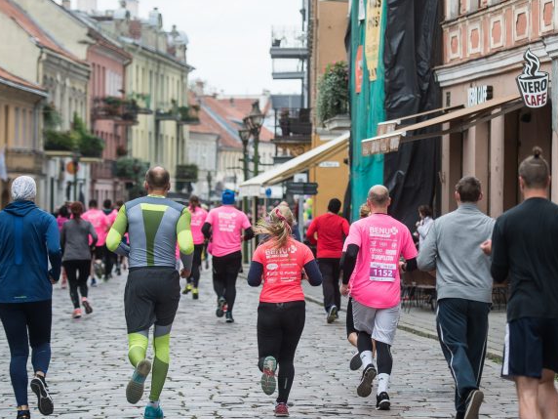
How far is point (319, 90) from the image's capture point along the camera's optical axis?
47.6 m

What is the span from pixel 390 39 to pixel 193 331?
13026 mm

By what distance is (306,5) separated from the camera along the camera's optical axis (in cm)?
7105

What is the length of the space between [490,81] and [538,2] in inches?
131

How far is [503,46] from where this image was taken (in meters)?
27.2

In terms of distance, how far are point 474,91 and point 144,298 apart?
58.6 feet

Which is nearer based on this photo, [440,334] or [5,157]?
[440,334]

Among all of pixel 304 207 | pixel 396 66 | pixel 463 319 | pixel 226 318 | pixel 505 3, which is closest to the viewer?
pixel 463 319

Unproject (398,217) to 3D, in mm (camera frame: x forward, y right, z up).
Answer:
(31694, 2432, -159)

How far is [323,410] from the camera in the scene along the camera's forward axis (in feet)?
40.2

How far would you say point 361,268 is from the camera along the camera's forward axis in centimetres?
1277

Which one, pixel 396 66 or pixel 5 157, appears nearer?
pixel 396 66

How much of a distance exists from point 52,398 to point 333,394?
7.81 ft

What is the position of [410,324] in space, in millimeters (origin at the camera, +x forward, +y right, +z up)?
(21792, 1835, -1610)

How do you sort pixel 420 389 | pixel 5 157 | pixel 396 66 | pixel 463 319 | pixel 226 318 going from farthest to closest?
pixel 5 157
pixel 396 66
pixel 226 318
pixel 420 389
pixel 463 319

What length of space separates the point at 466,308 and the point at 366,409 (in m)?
1.49

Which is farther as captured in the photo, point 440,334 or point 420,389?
point 420,389

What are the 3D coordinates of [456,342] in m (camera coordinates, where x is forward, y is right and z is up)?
(11.28, 1.28, -0.96)

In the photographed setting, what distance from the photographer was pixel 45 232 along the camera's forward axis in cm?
1144

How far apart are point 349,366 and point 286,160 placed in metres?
50.1

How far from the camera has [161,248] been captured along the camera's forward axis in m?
11.7

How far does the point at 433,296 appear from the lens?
82.2 feet

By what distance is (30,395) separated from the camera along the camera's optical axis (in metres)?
13.4
